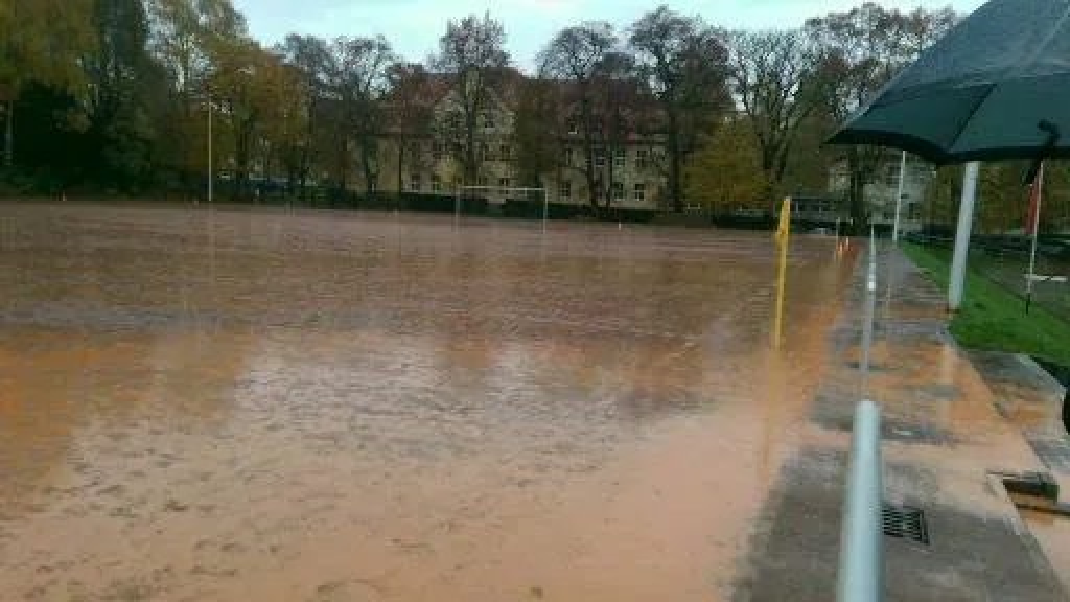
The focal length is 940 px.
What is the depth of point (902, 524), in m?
5.100
